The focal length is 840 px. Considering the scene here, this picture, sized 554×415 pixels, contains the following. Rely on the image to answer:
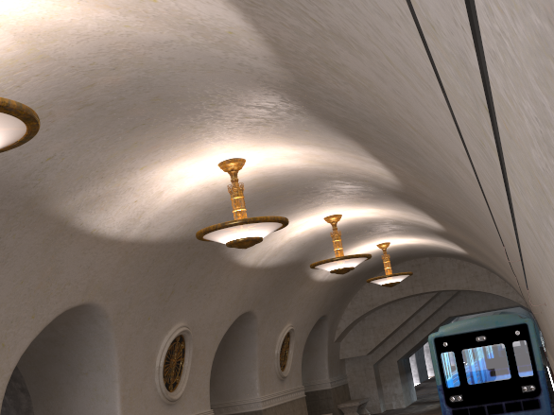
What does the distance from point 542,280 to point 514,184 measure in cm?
134

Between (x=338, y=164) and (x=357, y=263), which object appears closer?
(x=338, y=164)

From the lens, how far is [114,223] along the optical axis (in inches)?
363

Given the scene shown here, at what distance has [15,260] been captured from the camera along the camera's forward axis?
811cm

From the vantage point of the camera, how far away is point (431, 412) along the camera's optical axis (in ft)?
70.5

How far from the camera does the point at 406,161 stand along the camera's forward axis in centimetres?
681

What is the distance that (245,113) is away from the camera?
7.21 m

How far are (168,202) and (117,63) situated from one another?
3953 mm

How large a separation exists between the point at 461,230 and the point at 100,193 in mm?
5400

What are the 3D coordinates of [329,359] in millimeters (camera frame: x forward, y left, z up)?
(22646, -1419, -4126)

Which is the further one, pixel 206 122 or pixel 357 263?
pixel 357 263

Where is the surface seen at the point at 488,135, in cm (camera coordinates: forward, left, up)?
(159, -39, 13)

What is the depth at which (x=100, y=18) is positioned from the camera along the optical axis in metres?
4.97

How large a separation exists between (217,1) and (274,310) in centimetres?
1319

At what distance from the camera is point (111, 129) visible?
7.18m

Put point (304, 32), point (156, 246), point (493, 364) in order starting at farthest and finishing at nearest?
point (493, 364)
point (156, 246)
point (304, 32)

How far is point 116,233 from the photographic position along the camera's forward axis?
30.9ft

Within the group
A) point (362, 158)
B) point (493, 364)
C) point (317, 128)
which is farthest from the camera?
point (493, 364)

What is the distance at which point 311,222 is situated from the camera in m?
13.7

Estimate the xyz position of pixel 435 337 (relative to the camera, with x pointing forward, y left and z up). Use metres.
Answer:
(17.71, -3.33, -2.75)

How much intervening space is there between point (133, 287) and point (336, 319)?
40.8 feet

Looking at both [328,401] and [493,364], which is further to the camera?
[328,401]

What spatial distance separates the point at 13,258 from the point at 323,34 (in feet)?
17.8
